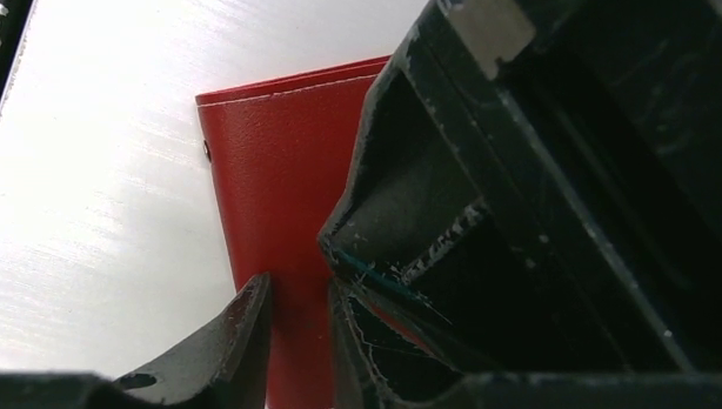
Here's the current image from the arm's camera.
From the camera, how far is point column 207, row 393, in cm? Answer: 6.4
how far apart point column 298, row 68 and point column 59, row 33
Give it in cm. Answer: 6.7
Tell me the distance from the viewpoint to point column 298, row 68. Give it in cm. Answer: 15.5
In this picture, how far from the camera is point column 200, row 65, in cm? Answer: 14.5
